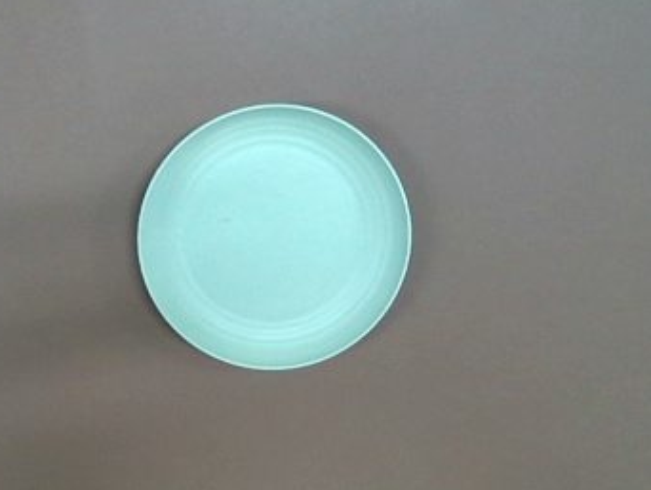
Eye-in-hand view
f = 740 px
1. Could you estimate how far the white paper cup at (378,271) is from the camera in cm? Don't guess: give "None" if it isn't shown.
None
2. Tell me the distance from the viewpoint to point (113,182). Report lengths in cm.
60.3
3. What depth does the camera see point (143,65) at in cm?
58.3
